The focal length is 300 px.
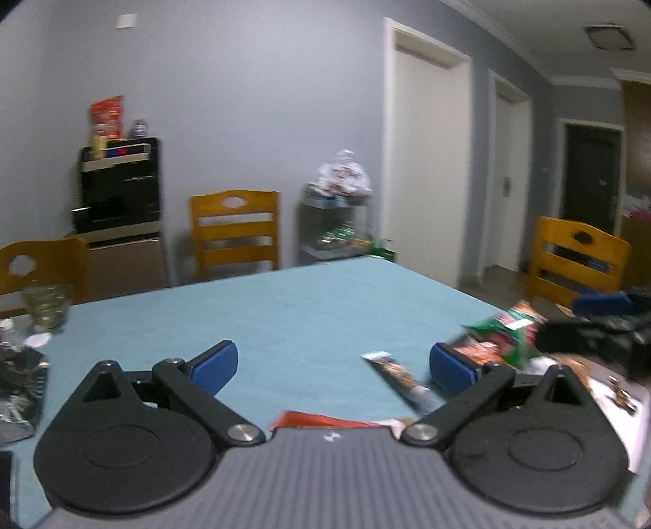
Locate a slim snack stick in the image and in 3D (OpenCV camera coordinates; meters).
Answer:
[401, 380], at (0.085, 0.131, 0.334)

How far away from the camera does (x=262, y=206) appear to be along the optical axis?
1364mm

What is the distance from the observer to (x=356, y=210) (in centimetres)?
172.0

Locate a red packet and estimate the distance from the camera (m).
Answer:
(321, 420), 0.273 m

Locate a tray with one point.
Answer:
(610, 400)

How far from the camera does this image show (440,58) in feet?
6.152

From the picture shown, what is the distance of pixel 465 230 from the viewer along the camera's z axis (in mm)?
2415

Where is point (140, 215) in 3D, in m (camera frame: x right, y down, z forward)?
(-0.801, -0.232, 1.086)

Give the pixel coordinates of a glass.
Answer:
[44, 307]

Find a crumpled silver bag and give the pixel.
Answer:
(18, 386)

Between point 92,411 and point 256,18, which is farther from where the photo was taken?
point 256,18

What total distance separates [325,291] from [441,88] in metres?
2.293

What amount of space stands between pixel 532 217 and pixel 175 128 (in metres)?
3.680

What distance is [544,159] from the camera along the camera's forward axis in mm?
2866

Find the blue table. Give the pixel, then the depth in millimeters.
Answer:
[284,313], 523 millimeters

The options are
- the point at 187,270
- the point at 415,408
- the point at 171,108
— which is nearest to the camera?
the point at 415,408

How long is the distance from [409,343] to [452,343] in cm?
8.1

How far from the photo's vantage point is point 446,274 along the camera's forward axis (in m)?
2.576

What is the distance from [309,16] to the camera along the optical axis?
126.6 centimetres

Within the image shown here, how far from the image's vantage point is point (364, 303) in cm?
56.8

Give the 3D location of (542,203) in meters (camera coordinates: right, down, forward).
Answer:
(2.733, -0.849, 3.099)

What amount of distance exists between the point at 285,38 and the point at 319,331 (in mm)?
1585

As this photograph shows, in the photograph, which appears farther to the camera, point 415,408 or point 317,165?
point 317,165
